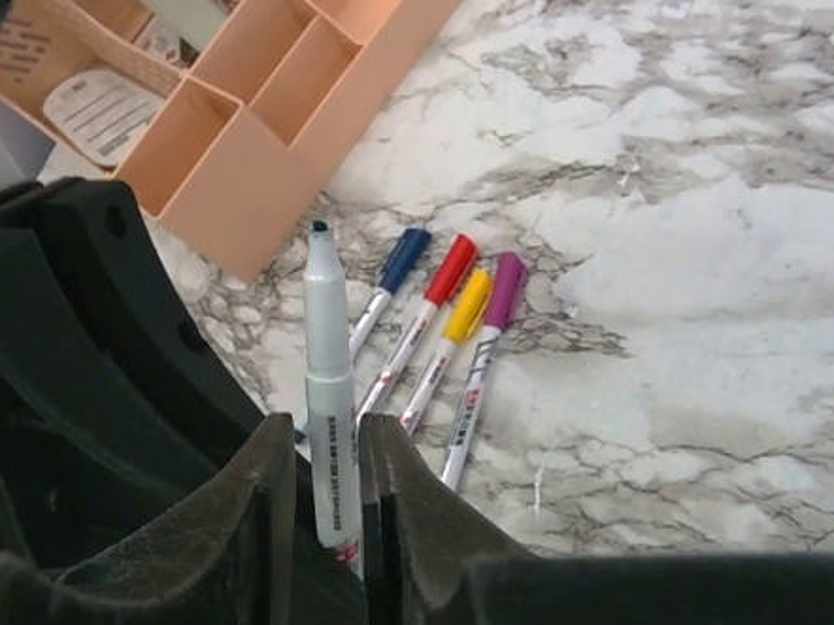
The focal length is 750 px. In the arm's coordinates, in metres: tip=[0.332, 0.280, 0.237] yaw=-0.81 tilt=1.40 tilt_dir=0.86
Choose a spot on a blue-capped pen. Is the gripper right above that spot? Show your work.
Blue-capped pen: pixel (412, 242)
Where the gripper would land: (329, 427)
Offset right in the image ≈ -0.067 m (measured in the arm's xy plane; from this camera angle, the point appears right of the landing spot)
Offset up in the image ≈ 0.191 m
Image right, in the arm's axes = (cos(yaw), sin(yaw)) = (cos(-0.81), sin(-0.81)) = (0.689, -0.724)
Image up, in the arm's axes = (-sin(yaw), cos(yaw)) = (0.724, 0.689)
Move = offset right × image right + offset up × image up = -0.067 × (0.689, -0.724) + 0.191 × (0.724, 0.689) = (0.092, 0.180) m
Goal = tip + move = (0.332, 0.280) + (0.092, 0.180) = (0.424, 0.460) m
Distance to move = √(0.092² + 0.180²) = 0.202 m
Lined up (within 0.02 m)? 0.202 ≥ 0.02, so no
